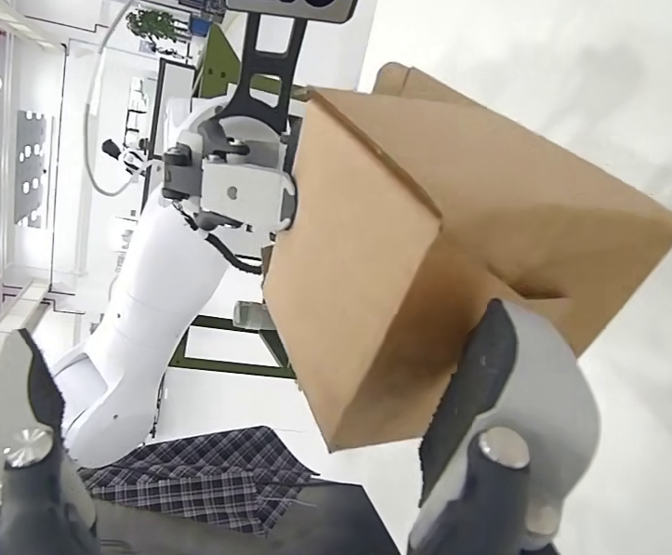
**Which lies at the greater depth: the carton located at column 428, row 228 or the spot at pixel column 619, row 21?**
spot at pixel column 619, row 21

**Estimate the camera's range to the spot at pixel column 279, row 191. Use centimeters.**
16.3

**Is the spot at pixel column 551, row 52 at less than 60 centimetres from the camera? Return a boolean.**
true

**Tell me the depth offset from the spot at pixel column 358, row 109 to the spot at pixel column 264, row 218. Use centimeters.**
2.3

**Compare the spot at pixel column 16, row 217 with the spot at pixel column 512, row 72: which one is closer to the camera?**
spot at pixel column 512, row 72

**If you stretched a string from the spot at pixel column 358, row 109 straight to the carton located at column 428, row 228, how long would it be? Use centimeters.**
6.0

